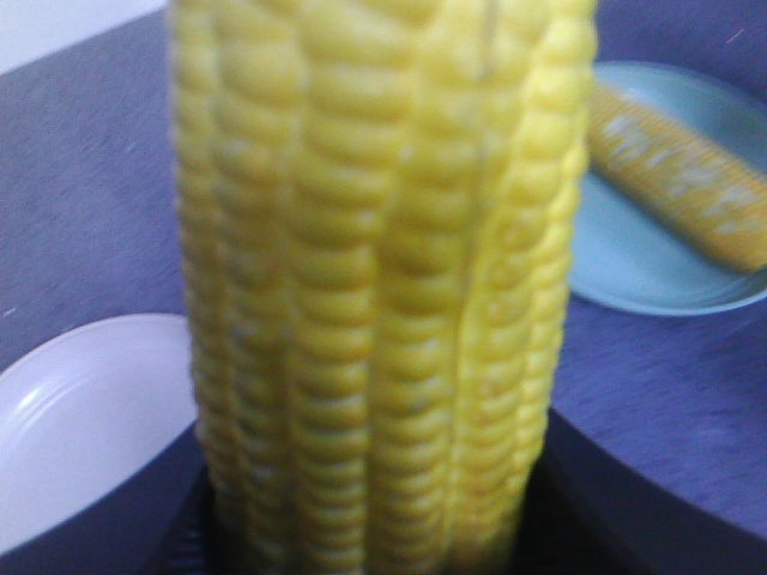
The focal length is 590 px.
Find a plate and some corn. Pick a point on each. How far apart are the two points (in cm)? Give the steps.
Plate: pixel (632, 266), depth ~ 33.8 cm
Corn: pixel (390, 144), depth ~ 5.9 cm
Difference in the image plane ~ 14.9 cm
Depth difference = 33.8 - 5.9 = 27.9 cm
Straight-line distance = sqrt(difference in the image plane**2 + depth difference**2) = sqrt(14.9**2 + 27.9**2) = 31.6 cm
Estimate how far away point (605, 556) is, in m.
0.07
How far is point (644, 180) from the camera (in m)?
0.35
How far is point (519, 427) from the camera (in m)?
0.08
